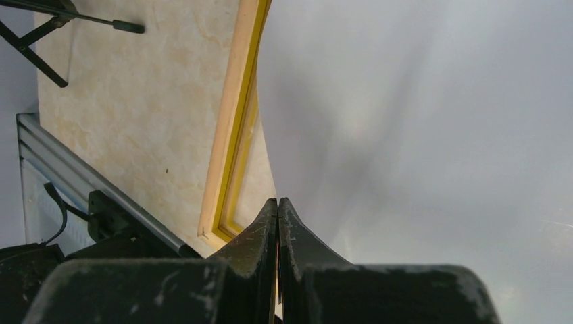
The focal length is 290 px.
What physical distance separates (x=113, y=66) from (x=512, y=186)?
0.337m

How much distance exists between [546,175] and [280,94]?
0.147 metres

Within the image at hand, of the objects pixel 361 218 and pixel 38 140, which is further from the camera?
pixel 38 140

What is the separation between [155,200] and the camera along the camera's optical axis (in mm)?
301

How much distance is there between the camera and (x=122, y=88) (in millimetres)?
289

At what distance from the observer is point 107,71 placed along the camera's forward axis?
0.296 m

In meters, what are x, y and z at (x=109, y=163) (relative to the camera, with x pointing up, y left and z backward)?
(0.001, 0.203, -0.332)

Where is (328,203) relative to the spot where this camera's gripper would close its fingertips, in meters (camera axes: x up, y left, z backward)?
(-0.006, -0.032, -0.045)

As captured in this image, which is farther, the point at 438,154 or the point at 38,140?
the point at 38,140

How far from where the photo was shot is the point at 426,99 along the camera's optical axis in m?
0.153

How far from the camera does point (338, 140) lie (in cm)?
18.3

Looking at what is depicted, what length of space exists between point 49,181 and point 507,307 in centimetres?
54.0

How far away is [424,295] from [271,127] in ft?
0.579

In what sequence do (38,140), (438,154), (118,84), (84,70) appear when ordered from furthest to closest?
(38,140) → (84,70) → (118,84) → (438,154)

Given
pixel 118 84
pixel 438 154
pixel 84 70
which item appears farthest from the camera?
pixel 84 70

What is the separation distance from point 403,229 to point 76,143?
38.8 cm

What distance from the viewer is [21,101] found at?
1.396 feet

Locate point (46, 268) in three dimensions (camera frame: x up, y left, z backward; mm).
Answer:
(-83, 190, -229)

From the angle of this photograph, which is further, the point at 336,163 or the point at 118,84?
the point at 118,84

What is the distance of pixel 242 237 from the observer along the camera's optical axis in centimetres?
9.5

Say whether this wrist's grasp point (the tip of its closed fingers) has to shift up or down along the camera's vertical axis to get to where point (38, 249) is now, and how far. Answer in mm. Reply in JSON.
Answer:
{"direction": "down", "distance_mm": 50}

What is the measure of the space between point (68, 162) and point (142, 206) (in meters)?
0.154

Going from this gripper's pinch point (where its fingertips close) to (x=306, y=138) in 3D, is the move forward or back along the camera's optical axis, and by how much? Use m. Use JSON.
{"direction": "forward", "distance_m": 0.044}

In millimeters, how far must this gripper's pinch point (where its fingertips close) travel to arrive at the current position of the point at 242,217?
96

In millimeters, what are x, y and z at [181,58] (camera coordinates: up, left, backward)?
(87, 87, -240)

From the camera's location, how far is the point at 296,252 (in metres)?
0.081

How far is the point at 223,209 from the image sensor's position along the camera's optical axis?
0.236 metres
